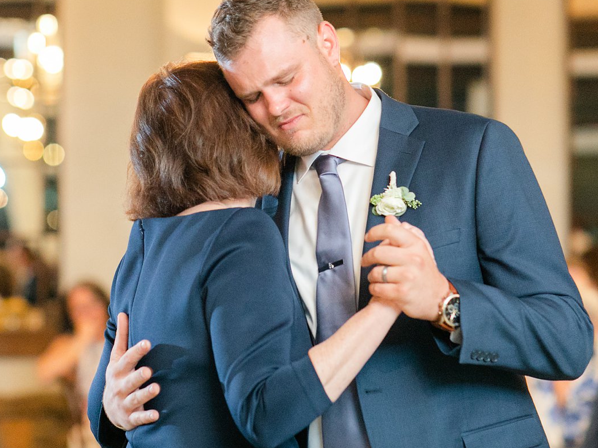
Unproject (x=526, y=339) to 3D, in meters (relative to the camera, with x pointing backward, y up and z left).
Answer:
(-1.65, -0.19, -0.38)

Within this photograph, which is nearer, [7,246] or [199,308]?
[199,308]

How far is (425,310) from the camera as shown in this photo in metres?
1.57

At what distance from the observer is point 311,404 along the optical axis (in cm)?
149

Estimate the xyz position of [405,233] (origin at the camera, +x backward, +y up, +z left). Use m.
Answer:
(-1.52, -0.01, -0.17)

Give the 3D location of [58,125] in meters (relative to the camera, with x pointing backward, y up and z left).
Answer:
(-7.67, 0.80, 1.93)

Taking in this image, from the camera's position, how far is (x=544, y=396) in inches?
188

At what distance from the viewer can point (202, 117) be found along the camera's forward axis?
168 centimetres

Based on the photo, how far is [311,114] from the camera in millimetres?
1765

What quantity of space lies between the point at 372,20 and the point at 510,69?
4.13 ft

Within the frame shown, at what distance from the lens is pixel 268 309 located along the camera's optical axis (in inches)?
59.8

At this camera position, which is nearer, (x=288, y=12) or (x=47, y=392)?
(x=288, y=12)

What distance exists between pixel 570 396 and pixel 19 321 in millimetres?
4398

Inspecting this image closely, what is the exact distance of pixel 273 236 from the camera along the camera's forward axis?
1624mm

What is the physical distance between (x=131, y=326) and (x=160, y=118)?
38 centimetres

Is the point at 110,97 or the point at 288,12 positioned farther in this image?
the point at 110,97

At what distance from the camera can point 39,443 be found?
732 centimetres

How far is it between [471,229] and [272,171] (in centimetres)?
37

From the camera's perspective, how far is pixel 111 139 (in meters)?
7.67

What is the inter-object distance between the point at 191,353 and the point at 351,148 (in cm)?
53

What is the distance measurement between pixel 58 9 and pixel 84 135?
40.9 inches
